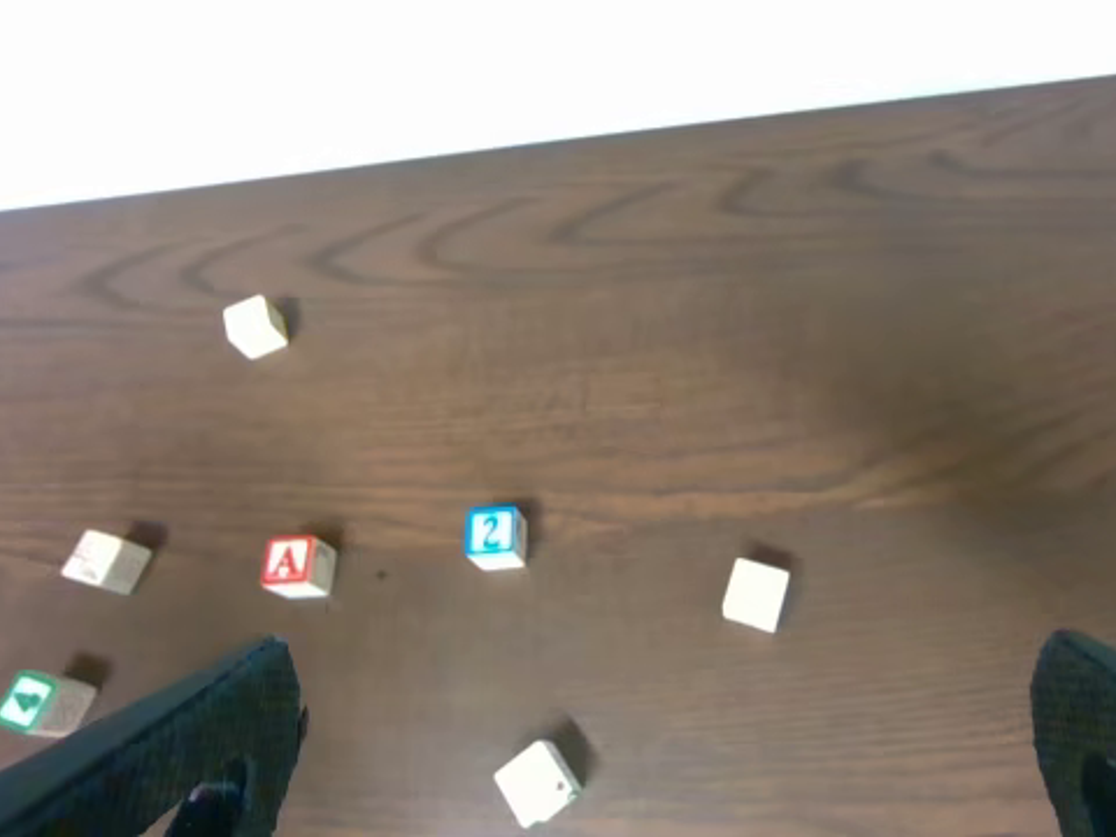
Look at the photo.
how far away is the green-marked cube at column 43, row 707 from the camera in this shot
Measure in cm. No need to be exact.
The depth is 43 centimetres.
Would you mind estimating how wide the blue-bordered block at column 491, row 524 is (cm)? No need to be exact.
Best guess: 4 centimetres.
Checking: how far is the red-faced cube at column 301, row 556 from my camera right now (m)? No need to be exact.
0.46 metres or so.
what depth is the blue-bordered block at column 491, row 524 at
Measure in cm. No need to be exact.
About 45 centimetres from the camera.
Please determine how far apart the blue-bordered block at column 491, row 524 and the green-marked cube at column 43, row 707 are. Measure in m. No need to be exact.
That's roughly 0.28 metres.
